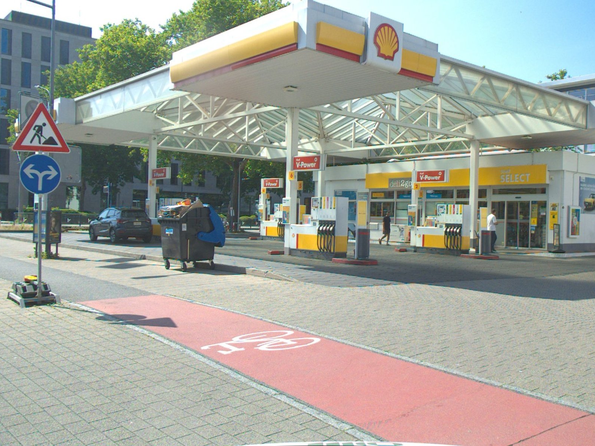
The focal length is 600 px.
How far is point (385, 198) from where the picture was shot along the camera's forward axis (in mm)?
33614

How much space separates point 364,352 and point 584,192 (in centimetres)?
2413

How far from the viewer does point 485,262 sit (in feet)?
66.9

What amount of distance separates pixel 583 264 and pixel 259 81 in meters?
12.4

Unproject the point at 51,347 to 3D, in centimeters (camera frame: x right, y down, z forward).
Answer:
(-271, 132, 678)

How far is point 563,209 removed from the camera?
2560cm

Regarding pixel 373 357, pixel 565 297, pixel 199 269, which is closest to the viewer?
pixel 373 357

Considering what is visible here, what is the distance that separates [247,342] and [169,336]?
3.43 feet

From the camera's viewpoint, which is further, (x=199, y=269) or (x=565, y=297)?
(x=199, y=269)

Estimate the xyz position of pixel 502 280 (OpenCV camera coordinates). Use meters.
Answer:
(4.82, 1.29, 13.98)

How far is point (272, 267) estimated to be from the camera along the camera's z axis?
621 inches

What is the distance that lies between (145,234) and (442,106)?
1474 cm

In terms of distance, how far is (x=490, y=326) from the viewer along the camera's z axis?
7.54 m

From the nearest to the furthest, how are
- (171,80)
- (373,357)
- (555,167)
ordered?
(373,357) < (171,80) < (555,167)

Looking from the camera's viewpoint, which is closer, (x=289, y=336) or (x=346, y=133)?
(x=289, y=336)

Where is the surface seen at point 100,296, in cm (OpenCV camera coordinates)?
(-335, 119, 1038)

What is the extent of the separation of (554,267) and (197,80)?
40.4 ft

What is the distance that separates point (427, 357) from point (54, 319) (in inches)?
210

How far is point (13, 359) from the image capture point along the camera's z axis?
21.1 feet

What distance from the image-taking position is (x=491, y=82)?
1952 centimetres

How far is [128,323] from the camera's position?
8.08m

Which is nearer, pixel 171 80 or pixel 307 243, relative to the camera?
pixel 171 80

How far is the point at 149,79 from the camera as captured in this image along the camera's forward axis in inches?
849
